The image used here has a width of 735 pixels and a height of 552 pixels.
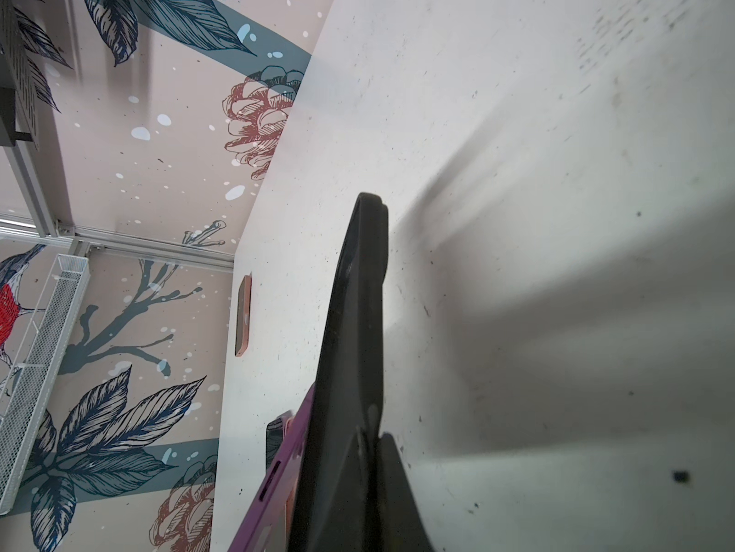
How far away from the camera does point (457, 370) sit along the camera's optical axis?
0.536ft

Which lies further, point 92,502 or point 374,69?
point 92,502

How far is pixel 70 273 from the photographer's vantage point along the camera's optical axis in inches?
27.59

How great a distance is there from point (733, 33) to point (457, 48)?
138 mm

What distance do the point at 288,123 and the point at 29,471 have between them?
0.790 m

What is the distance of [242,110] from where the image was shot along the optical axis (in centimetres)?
59.0

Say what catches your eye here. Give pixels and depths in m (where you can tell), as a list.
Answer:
- phone (276,482)
- case (358,311): 0.108 m

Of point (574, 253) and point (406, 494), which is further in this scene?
point (574, 253)

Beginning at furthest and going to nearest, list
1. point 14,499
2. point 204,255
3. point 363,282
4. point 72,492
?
point 204,255 → point 72,492 → point 14,499 → point 363,282

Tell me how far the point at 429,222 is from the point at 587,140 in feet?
0.303

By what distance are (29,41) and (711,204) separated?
2.590 ft

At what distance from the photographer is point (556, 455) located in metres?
0.117

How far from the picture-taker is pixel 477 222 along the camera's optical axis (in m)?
0.166

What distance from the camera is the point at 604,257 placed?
0.369 ft

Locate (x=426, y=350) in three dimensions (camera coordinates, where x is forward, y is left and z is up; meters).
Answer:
(0.185, -0.036, -0.041)

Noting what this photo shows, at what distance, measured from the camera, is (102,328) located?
754mm

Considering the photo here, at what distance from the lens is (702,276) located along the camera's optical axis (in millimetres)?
90

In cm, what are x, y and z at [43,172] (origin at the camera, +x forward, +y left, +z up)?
(63.1, 65.2, 19.6)
